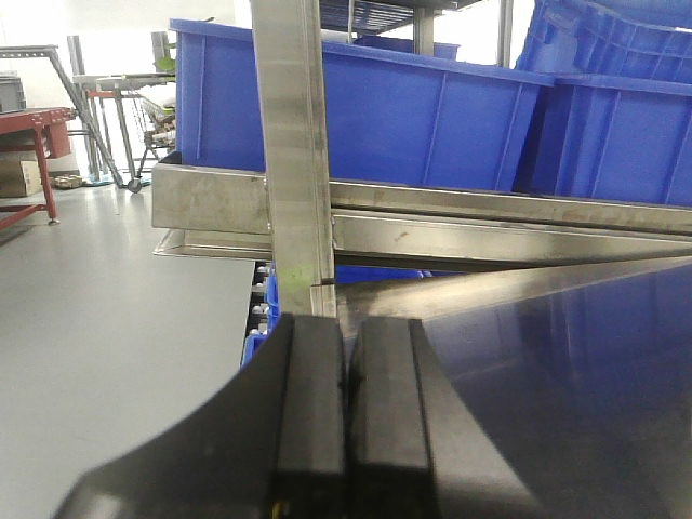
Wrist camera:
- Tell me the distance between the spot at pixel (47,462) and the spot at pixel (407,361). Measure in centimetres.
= 153.0
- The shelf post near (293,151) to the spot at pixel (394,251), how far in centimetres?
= 16.8
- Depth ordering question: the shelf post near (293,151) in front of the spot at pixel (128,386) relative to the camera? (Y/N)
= Y
